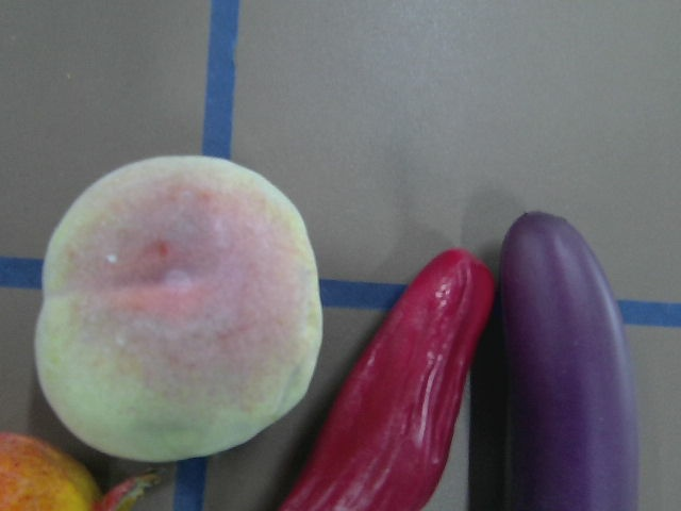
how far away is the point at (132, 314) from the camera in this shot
10.4cm
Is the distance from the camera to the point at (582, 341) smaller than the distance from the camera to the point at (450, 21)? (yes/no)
yes
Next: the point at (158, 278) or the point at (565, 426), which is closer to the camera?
the point at (158, 278)
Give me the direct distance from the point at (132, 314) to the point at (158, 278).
0.9cm
